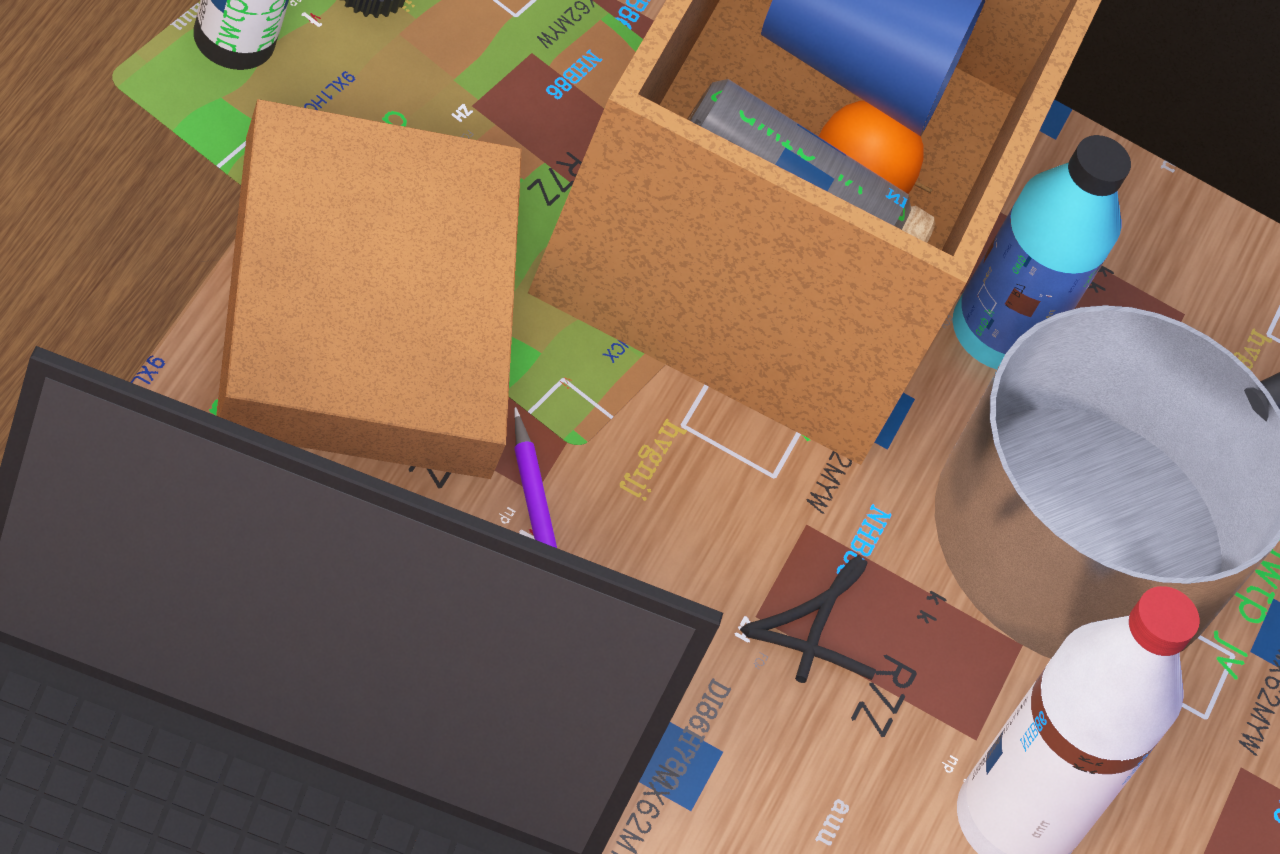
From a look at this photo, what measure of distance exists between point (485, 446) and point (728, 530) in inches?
5.53

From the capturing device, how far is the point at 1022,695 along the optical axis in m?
1.946

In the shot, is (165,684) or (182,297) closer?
(165,684)

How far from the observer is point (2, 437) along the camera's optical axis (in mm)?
2968

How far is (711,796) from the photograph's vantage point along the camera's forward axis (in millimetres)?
1863

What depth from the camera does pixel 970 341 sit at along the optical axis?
2.056 m

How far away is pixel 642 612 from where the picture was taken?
1.672 metres

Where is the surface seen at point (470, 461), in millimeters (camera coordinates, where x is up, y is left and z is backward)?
(-18, 87, -1918)

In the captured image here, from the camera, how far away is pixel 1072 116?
7.149 ft

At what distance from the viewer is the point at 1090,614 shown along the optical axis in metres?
1.923

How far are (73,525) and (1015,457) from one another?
0.555 m

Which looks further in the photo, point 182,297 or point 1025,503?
point 182,297

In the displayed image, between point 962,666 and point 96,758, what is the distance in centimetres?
45.9

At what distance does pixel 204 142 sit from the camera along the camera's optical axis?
200.2 centimetres

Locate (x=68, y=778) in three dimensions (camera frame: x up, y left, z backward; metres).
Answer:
(-0.165, 0.268, -1.760)

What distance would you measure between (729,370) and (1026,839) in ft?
0.993
